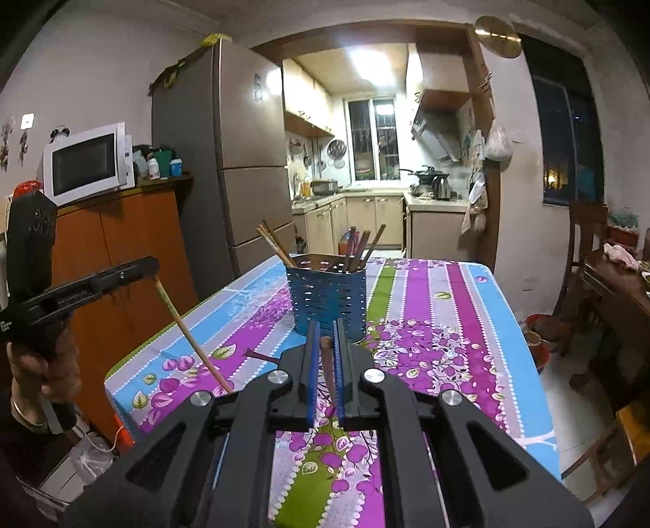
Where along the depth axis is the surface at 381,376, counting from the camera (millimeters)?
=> 78 mm, roughly.
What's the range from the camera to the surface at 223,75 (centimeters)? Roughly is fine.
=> Somewhere near 80 cm.
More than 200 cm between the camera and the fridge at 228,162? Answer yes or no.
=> No
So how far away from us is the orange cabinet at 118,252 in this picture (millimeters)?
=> It's 706 mm away.
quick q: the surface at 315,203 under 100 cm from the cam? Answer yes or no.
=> No
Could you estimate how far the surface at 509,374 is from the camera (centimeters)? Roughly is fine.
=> The camera is 29 cm from the surface at 509,374.
